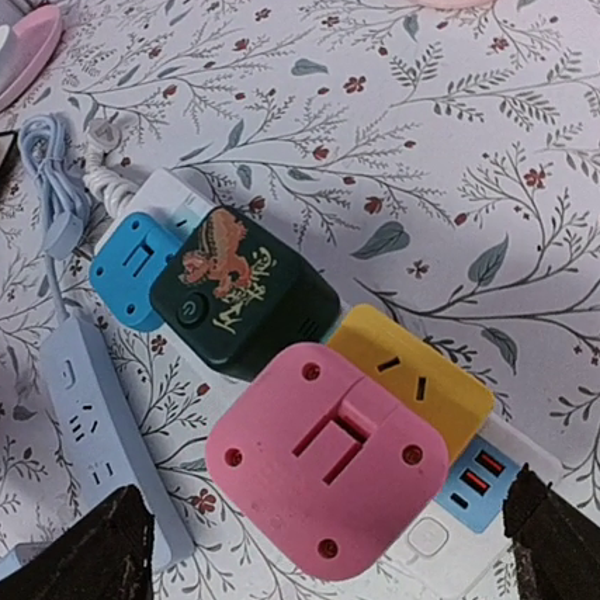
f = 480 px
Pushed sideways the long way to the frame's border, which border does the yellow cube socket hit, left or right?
left

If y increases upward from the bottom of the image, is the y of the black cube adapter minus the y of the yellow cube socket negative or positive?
positive

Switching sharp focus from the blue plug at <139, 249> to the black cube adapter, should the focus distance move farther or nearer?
nearer

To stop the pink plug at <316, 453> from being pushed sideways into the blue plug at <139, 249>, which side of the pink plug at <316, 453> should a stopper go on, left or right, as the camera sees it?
left

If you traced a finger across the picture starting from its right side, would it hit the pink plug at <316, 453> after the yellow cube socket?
yes

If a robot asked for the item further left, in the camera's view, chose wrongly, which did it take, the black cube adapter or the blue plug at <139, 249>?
the black cube adapter

